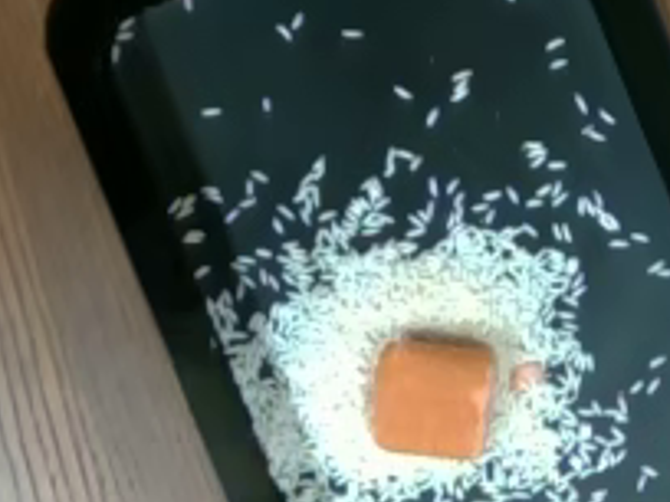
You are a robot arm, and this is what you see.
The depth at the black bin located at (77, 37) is 38.4 centimeters.
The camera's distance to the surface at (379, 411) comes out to 35.7 centimeters.
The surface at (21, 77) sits 39.6 centimeters from the camera.
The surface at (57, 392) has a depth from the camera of 39.4 centimeters.
